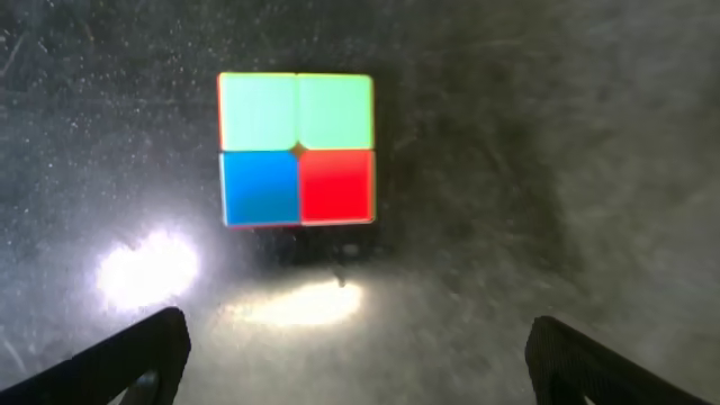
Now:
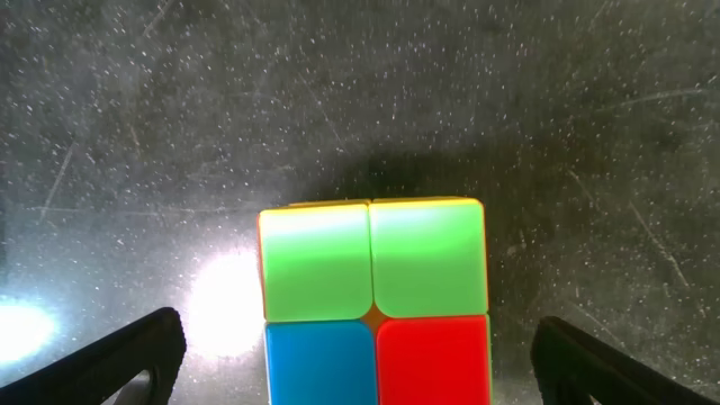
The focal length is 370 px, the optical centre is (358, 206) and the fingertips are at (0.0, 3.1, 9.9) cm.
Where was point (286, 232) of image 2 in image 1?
[238, 89]
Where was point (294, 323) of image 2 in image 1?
[242, 152]
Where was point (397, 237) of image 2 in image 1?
[315, 97]
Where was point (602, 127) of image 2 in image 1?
[460, 61]
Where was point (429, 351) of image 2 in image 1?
[334, 172]
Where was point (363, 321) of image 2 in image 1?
[290, 152]
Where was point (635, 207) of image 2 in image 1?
[479, 119]
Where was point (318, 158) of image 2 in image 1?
[255, 65]
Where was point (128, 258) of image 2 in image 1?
[83, 139]
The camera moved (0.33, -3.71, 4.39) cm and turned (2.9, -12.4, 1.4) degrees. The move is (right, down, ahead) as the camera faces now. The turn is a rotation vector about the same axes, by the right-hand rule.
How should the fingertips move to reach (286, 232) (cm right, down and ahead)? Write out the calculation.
In image 1: (238, 89)
Lens distortion: small
Corrected for the turn = (238, 89) rotated by (-2.9, 12.4, -1.4) degrees = (321, 116)
Parallax in y = 116 - 232 = -116 px
Pixels from centre = 116 - 206 = -90 px
Depth = (focal length · move down - pixels from centre · move ahead) / parallax = (370 · (-3.71) - (-90) · 4.39) / (-116) = (-1372.7 - (-395.1)) / (-116) = -977.6 / (-116) = 8.4 cm
Right of the camera = (x - centre x) · depth / focal length = (286 - 358) · 8.4 / 370 = -1.6 cm
Down from the camera = (y - centre y) · depth / focal length = (232 - 206) · 8.4 / 370 = 0.6 cm
Offset = (right, down, depth) - fingertips = (-1.6, 0.6, 8.4) - (0.0, 3.1, 9.9) = (-1.6, -2.5, -1.5) cm
Between the fingers? no
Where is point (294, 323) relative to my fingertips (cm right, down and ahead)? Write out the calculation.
In image 1: (242, 152)
Lens distortion: small
Corrected for the turn = (242, 152) rotated by (-2.9, 12.4, -1.4) degrees = (325, 175)
Parallax in y = 175 - 323 = -148 px
Pixels from centre = 175 - 206 = -31 px
Depth = (focal length · move down - pixels from centre · move ahead) / parallax = (370 · (-3.71) - (-31) · 4.39) / (-148) = (-1372.7 - (-136.09)) / (-148) = -1236.61 / (-148) = 8.4 cm
Right of the camera = (x - centre x) · depth / focal length = (294 - 358) · 8.4 / 370 = -1.5 cm
Down from the camera = (y - centre y) · depth / focal length = (323 - 206) · 8.4 / 370 = 2.7 cm
Offset = (right, down, depth) - fingertips = (-1.5, 2.7, 8.4) - (0.0, 3.1, 9.9) = (-1.5, -0.4, -1.5) cm
Between the fingers? maybe
